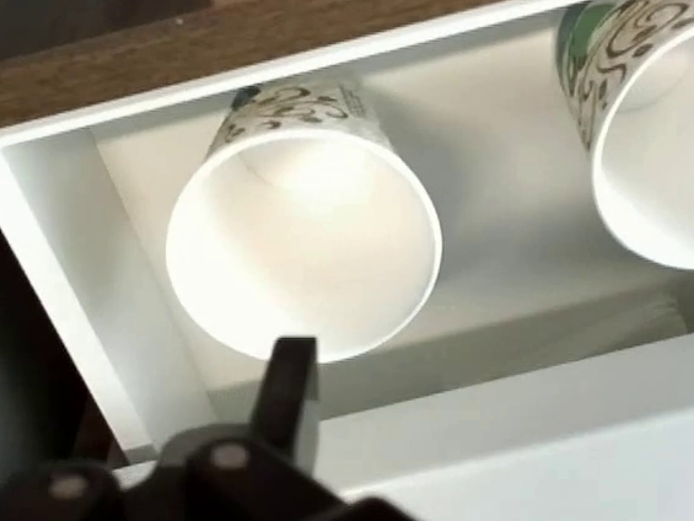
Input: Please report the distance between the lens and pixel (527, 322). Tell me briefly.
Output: Maybe 17.8 inches.
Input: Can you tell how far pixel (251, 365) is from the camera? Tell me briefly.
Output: Maybe 18.1 inches.
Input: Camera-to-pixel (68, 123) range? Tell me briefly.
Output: Around 11.7 inches.
